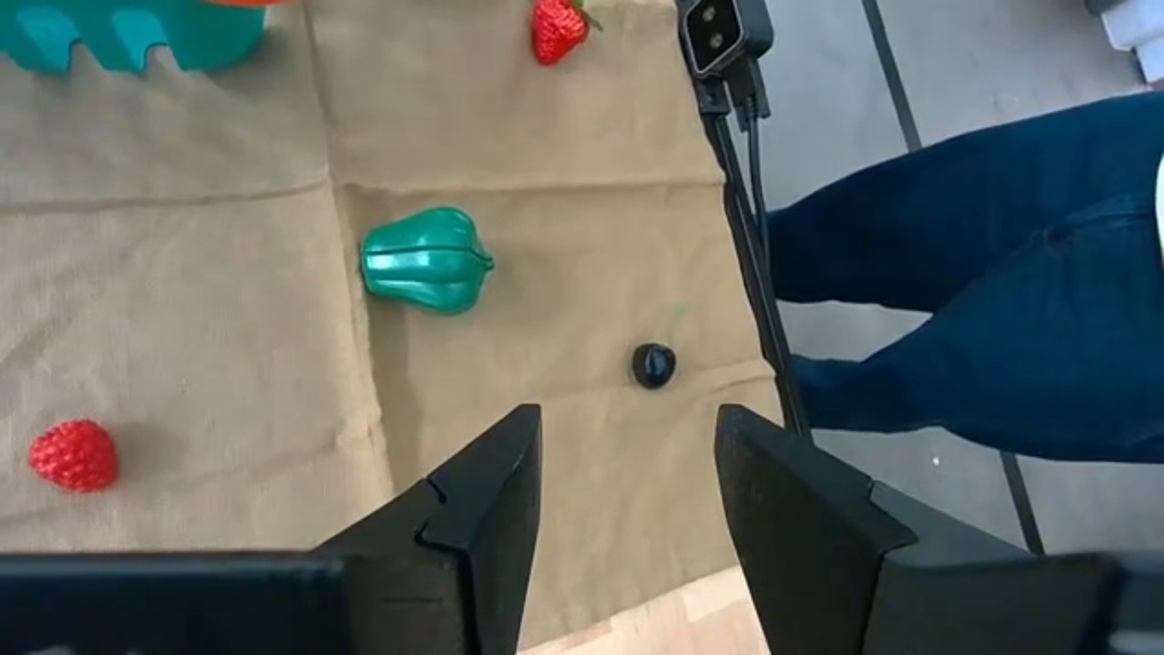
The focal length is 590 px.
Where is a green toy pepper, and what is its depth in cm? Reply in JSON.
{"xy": [424, 261], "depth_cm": 26.1}
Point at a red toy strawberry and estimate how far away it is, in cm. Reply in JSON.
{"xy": [75, 453], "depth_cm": 21.0}
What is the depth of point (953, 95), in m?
2.022
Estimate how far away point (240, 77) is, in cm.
27.3
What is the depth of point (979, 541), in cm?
6.0
